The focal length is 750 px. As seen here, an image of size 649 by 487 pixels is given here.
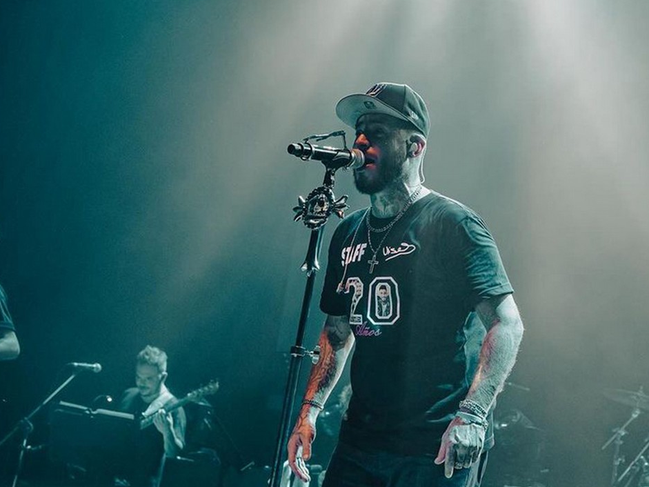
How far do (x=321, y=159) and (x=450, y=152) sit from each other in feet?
19.3

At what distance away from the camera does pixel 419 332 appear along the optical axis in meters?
2.42

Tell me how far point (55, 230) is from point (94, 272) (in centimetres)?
52

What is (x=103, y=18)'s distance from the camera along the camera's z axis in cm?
710

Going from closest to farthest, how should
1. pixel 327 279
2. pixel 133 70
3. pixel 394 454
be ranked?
pixel 394 454, pixel 327 279, pixel 133 70

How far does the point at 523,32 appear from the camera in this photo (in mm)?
7359

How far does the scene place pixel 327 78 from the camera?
763 centimetres

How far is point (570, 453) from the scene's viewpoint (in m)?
8.23

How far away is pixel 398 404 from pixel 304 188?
567cm

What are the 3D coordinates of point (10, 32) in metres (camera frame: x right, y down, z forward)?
(-2.76, -1.86, 6.80)

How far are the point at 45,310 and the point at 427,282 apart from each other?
5197 millimetres

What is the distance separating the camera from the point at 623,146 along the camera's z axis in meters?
7.49

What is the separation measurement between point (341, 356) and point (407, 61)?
541 centimetres

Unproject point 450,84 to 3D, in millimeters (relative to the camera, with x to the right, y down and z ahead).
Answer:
(1328, -1671, 7792)

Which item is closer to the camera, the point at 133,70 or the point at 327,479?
the point at 327,479

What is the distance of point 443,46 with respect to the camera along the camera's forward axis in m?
7.61

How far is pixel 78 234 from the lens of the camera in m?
7.00

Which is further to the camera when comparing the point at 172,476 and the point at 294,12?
the point at 294,12

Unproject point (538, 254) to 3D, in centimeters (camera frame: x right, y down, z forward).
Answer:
(234, 12, 806)

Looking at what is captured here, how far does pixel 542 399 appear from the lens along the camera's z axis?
8264 millimetres

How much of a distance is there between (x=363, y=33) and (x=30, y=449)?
15.8ft

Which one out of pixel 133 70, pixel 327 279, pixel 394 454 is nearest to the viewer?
pixel 394 454

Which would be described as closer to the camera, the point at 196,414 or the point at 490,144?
the point at 196,414
